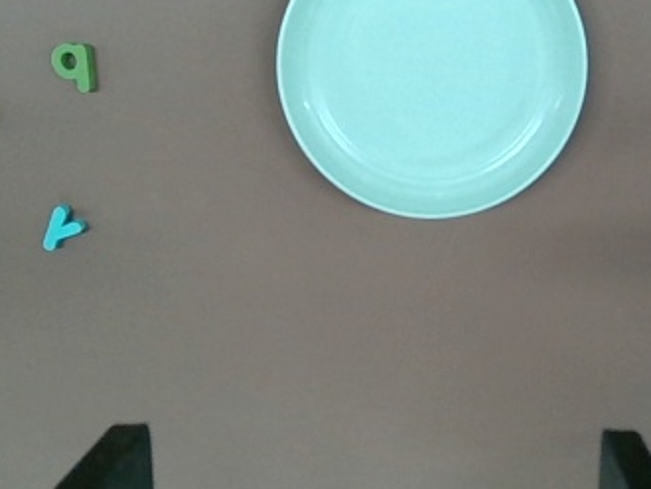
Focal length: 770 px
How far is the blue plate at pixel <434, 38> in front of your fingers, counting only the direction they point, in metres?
about 0.354m
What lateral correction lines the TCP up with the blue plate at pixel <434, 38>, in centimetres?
1.5cm to the right
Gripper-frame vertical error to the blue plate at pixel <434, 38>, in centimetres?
10.5cm up
